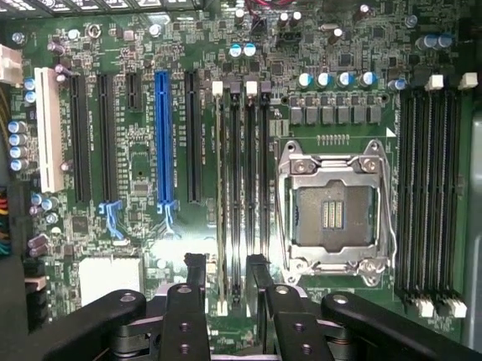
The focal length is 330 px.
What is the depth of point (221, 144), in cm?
23.2
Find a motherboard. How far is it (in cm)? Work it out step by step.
Position in the image: (298, 136)
Edge pixels: (16, 176), (468, 152)
Apparent size = √((468 - 16)² + (176 - 152)²) = 453 px
True size ≈ 32.2 cm
Distance from the camera = focal length · true size / apparent size = 330 · 32.2 / 453 = 23.5 cm
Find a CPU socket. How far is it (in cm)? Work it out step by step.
Position in the image: (333, 199)
Edge pixels: (336, 156), (337, 275)
Apparent size = √((337 - 336)² + (275 - 156)²) = 119 px
True size ≈ 8.4 cm
Distance from the camera = focal length · true size / apparent size = 330 · 8.4 / 119 = 23.3 cm
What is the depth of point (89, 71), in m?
0.236
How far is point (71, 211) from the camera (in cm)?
24.6
